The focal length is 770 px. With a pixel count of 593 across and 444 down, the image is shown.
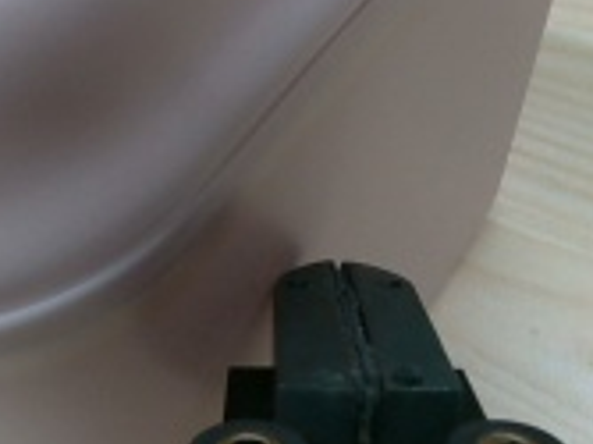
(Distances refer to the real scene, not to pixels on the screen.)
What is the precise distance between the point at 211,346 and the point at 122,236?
26 mm

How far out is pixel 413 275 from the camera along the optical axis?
0.18 metres

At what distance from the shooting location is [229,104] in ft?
0.26

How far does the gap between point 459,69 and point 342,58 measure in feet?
0.17

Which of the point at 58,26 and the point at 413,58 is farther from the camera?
the point at 413,58

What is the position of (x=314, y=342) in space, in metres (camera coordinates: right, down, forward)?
(0.002, 0.014, 0.086)

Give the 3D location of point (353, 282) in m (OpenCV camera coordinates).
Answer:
(0.008, 0.008, 0.106)

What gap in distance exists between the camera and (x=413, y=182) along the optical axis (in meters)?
0.15

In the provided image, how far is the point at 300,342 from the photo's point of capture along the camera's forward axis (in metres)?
0.09

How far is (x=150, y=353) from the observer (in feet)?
0.29

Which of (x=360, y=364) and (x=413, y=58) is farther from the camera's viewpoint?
(x=413, y=58)

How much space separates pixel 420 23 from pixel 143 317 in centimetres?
5.1

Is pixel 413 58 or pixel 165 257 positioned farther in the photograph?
pixel 413 58

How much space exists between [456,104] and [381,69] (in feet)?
0.18

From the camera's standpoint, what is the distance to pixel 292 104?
0.276 feet

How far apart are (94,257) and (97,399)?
0.082 feet

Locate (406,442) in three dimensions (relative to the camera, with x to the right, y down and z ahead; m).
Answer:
(0.011, 0.022, 0.078)

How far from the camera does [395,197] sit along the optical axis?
140mm

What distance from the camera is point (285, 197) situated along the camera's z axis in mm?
93

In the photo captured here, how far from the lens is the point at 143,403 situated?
0.10 metres
